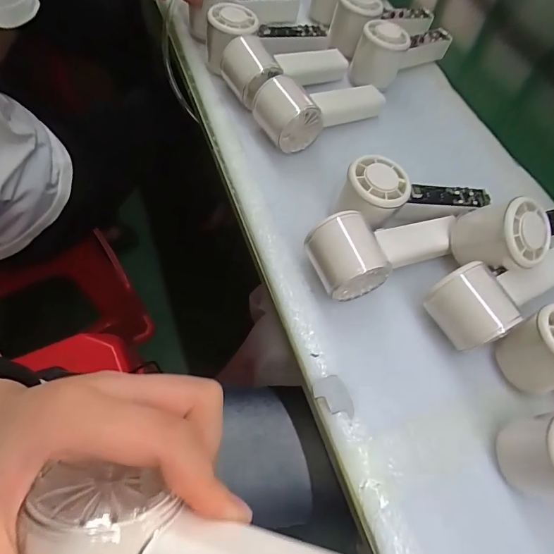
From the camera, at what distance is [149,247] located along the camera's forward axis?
132.8cm

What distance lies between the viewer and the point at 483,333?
298 millimetres

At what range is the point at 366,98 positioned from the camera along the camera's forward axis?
450mm

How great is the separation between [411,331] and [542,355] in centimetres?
9.4

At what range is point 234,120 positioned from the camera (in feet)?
1.451

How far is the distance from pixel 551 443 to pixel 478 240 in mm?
160

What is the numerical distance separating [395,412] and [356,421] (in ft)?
0.097

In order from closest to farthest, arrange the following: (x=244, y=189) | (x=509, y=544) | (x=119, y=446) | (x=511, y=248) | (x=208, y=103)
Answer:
(x=119, y=446), (x=509, y=544), (x=511, y=248), (x=244, y=189), (x=208, y=103)

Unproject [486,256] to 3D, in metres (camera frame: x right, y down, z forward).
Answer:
(0.178, -0.017, 0.335)

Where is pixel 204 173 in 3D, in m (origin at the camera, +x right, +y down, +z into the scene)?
(-0.192, -0.274, 1.048)

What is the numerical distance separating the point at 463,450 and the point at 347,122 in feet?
1.147

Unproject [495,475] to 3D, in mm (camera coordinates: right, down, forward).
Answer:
(158, 143, 286)

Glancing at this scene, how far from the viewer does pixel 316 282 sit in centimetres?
34.9

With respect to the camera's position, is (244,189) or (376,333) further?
(244,189)

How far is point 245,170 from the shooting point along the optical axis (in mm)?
417

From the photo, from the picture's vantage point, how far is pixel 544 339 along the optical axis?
291 mm

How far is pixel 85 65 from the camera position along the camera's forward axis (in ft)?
2.796

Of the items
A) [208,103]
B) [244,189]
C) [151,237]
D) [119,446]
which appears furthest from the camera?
[151,237]

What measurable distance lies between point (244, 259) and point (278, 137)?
94.0 centimetres

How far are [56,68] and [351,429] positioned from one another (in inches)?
38.89

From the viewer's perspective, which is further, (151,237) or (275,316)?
(151,237)

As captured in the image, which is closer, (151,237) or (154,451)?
(154,451)

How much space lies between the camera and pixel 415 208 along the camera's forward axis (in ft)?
1.186
